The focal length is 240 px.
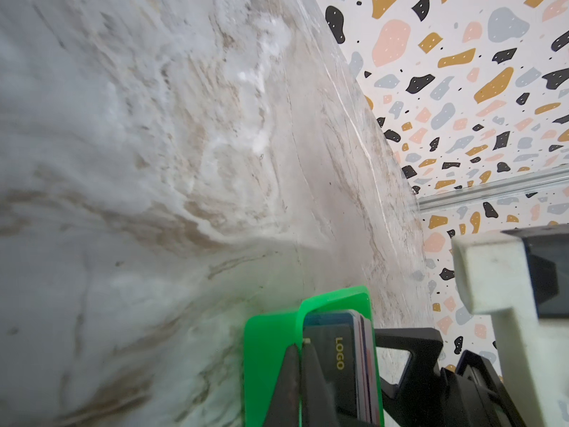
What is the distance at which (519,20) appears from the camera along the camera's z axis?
1.038 feet

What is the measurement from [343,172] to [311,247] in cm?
11.5

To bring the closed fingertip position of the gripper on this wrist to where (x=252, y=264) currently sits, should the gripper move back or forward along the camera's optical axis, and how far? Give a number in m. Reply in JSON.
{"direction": "forward", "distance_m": 0.046}

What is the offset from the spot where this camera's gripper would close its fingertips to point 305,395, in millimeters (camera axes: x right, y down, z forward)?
(0, -5, -26)

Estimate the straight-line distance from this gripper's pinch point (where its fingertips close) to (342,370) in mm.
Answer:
47

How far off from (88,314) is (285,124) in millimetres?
162

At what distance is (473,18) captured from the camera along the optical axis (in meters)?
0.322

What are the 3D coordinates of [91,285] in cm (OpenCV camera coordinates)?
(-6.4, 2.2, 8.3)

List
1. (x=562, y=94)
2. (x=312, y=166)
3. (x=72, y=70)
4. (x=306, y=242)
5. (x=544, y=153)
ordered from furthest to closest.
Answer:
1. (x=544, y=153)
2. (x=562, y=94)
3. (x=312, y=166)
4. (x=306, y=242)
5. (x=72, y=70)

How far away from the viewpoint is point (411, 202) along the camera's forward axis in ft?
1.973

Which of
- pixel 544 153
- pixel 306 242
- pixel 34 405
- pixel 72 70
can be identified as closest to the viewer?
pixel 34 405

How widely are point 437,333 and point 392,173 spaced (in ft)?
1.230

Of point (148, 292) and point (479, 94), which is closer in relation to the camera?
point (148, 292)

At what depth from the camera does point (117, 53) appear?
10.5 cm

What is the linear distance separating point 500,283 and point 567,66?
509 millimetres

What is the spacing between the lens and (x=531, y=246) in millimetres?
84

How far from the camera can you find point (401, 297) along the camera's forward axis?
372mm

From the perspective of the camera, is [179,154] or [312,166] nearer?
[179,154]

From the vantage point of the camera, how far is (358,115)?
36.1cm

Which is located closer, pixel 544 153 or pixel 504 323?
pixel 504 323

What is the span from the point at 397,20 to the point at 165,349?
1.435 feet

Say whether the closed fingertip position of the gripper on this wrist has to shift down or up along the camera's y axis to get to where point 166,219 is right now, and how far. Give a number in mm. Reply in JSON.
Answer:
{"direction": "up", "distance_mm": 51}

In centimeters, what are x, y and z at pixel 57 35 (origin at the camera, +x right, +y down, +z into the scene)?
(-7.8, -5.8, 9.0)

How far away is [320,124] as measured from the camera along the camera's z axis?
0.811ft

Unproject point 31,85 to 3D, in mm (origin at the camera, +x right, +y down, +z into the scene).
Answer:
(-79, -38, 82)

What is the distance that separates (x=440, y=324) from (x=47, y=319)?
2.540 feet

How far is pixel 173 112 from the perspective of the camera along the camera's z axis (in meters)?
0.119
